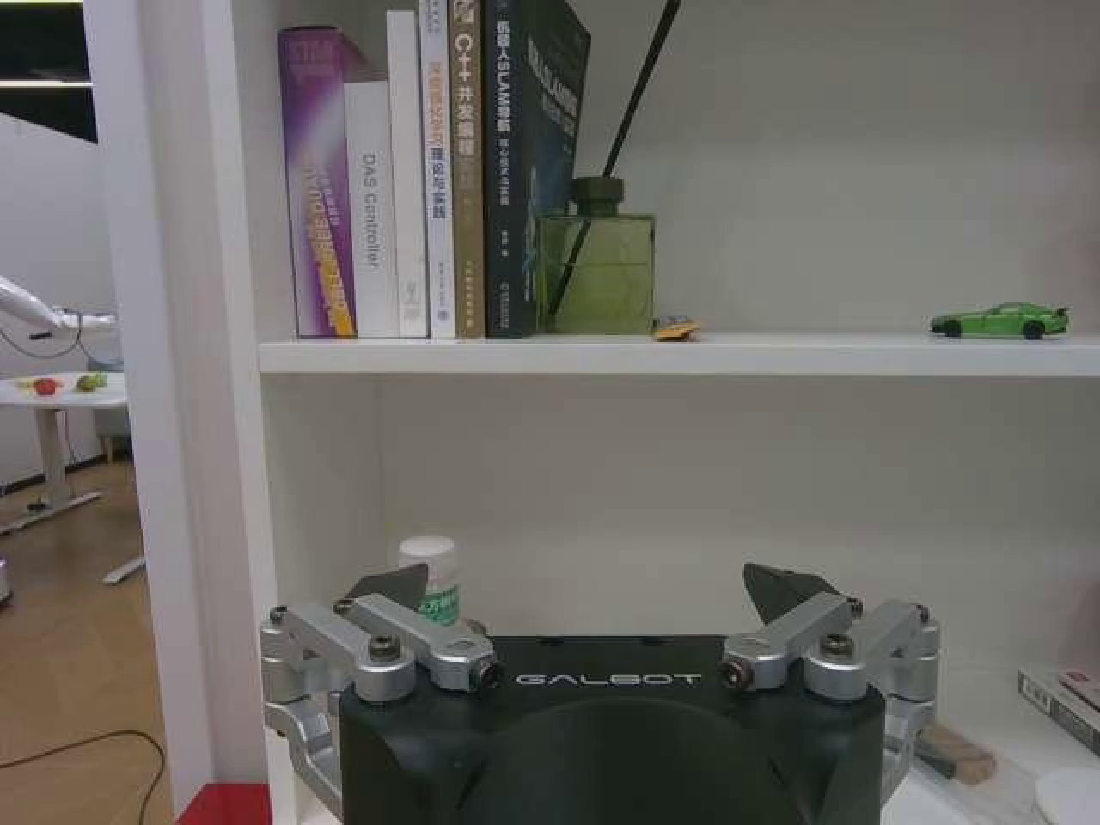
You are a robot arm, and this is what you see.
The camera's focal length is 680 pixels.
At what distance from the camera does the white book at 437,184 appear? 44.6 centimeters
